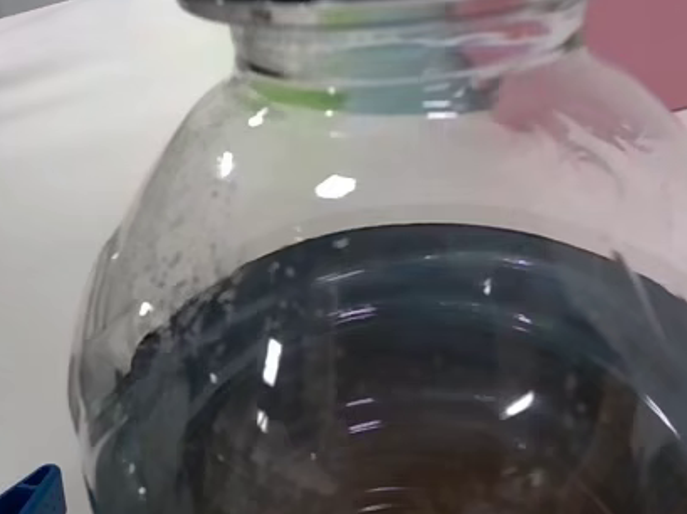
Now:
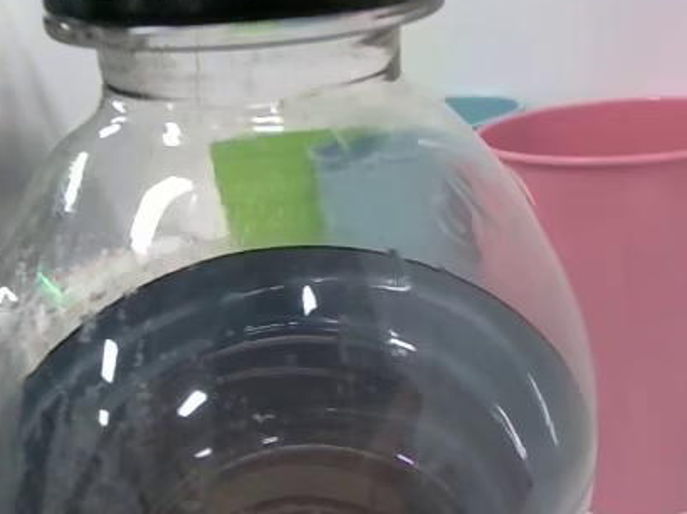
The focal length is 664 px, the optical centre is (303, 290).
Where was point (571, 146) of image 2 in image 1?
out of view
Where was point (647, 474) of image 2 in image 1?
[643, 65]
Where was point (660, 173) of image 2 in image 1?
out of view
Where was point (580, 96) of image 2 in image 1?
out of view
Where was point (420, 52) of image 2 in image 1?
out of view
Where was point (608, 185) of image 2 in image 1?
out of view
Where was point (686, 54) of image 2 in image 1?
out of view
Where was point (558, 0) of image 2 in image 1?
out of view
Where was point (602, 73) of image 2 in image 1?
out of view
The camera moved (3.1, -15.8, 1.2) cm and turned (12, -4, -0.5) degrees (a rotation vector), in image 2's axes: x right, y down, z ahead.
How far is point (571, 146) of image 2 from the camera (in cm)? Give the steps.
Match in image 1: out of view, so can't triangulate
Depth ≈ 44.3 cm
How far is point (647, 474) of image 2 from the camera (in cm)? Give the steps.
Match in image 1: (643, 65)
Lens distortion: small
Without the rotation = (643, 65) rotated by (-12, 4, 0.5) degrees = (687, 209)
Shift in y = 209 - 474 = -265 px
Pixels from centre = 209 - 290 = -81 px
Depth = (focal length × move down - pixels from centre × move ahead) / shift = (664 × (-15.8) - (-81) × 1.2) / (-265) = (-10491.2 - (-97.2)) / (-265) = -10394 / (-265) = 39.2 cm
